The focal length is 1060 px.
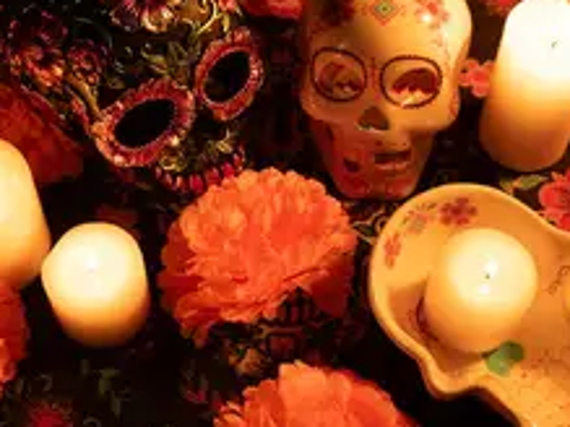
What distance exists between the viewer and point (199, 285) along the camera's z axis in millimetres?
797

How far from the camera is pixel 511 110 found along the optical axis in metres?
0.88

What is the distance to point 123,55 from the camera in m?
0.73

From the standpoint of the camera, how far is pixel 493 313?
2.46ft

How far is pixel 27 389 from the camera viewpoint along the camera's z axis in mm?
833

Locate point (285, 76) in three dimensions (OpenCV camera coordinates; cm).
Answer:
(0, -13, 97)

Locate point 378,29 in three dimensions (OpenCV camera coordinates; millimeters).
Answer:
(67, -131, 748)

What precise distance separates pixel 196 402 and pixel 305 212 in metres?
0.17

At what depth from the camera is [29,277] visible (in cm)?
86

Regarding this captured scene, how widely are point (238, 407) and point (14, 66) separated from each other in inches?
11.7

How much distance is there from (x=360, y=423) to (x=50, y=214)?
0.34 m

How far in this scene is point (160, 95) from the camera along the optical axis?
759 mm

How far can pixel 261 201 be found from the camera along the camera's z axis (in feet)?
2.61

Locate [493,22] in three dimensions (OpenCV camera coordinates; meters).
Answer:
(0.20, -0.18, 1.01)

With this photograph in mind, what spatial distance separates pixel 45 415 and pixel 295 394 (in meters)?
0.21

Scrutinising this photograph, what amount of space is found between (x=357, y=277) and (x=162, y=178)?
0.18 metres

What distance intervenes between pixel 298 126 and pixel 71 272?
26 centimetres

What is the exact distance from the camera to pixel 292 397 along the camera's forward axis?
0.73 metres
